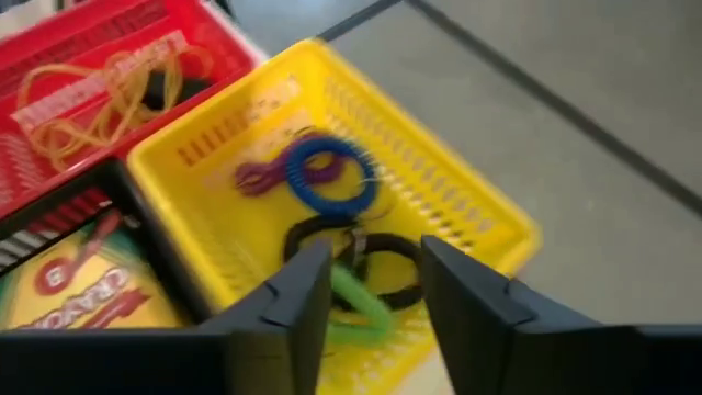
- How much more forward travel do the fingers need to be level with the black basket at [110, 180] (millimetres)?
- 65 mm
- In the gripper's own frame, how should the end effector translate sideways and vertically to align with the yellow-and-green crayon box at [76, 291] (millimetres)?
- 133 mm to the left; 40 mm down
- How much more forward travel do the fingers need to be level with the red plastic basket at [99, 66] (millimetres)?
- 155 mm
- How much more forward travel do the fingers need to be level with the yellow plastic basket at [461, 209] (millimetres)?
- 58 mm
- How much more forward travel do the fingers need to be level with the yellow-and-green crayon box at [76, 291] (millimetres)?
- 37 mm
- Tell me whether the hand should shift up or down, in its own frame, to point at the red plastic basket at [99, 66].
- up
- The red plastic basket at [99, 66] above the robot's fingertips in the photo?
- yes
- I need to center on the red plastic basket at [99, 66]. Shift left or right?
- left
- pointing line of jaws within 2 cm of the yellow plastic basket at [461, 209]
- no
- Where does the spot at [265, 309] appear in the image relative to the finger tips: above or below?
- below
